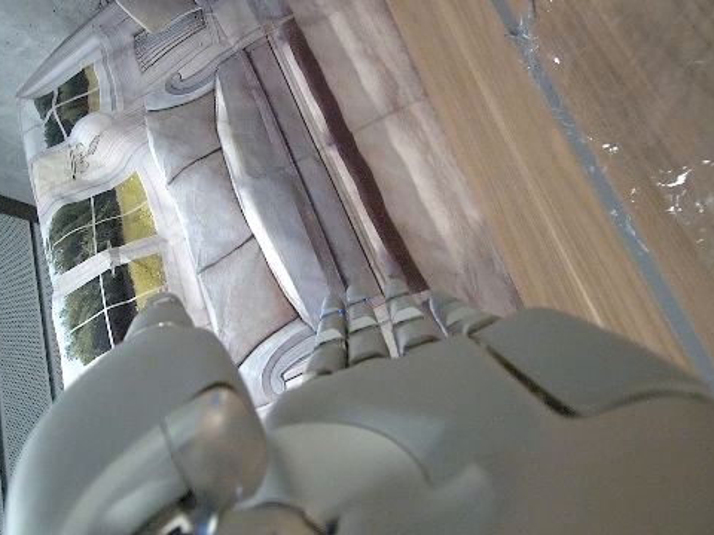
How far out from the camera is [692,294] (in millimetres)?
265

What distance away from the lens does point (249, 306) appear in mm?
583

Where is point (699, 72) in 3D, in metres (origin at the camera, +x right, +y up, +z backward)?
(0.178, 0.095, -0.209)

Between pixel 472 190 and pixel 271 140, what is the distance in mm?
376

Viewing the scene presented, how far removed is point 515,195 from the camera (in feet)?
1.49

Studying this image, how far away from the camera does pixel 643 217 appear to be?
27.9cm

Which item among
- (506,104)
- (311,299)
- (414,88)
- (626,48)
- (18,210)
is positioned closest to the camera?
(626,48)

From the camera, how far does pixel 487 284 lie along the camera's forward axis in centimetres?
55.8

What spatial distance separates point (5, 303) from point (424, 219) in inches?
59.91

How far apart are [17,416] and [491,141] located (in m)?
1.56

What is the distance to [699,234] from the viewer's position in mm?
243

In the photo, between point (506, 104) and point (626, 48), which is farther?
point (506, 104)

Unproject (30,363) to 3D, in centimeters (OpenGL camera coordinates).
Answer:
(-122.4, -33.1, -105.9)

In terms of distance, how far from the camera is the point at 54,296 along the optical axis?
0.61 m

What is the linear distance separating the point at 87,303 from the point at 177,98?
0.45m

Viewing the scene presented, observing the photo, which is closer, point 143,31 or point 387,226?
point 387,226

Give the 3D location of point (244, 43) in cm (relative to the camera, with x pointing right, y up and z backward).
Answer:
(-24.5, 44.3, -69.5)

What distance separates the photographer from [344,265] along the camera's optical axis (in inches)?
21.92

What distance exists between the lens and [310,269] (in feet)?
1.83

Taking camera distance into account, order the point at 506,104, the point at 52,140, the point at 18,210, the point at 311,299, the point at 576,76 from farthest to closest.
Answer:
the point at 18,210, the point at 52,140, the point at 311,299, the point at 506,104, the point at 576,76

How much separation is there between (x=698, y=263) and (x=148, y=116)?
873mm

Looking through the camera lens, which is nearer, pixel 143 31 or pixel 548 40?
pixel 548 40

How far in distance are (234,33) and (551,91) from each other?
67.1 centimetres
